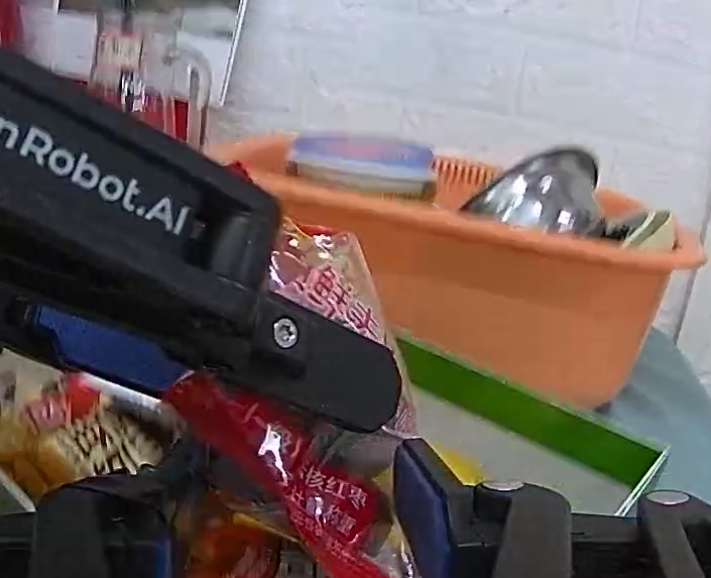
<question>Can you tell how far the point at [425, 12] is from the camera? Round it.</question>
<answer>Approximately 61 cm</answer>
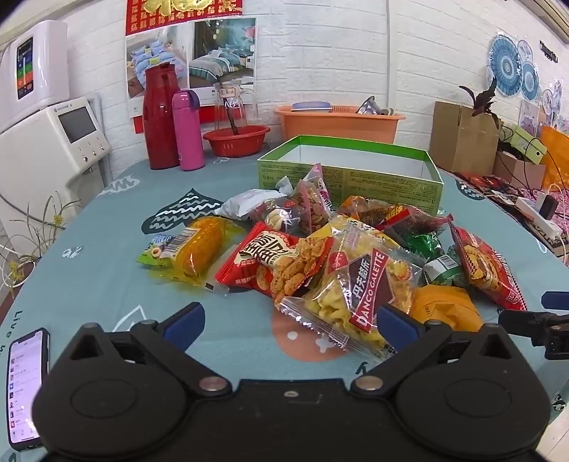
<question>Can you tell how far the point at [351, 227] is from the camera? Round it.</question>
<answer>Approximately 23 cm</answer>
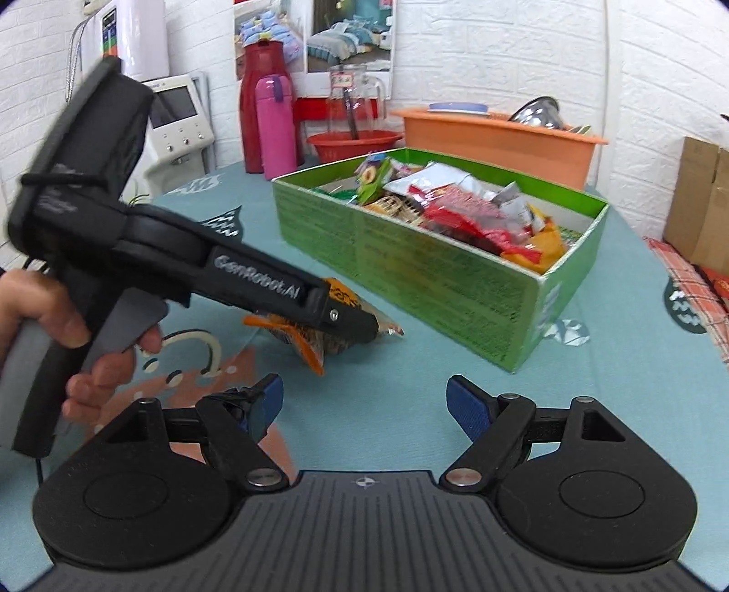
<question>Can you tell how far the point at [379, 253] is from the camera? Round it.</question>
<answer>Approximately 23 cm</answer>
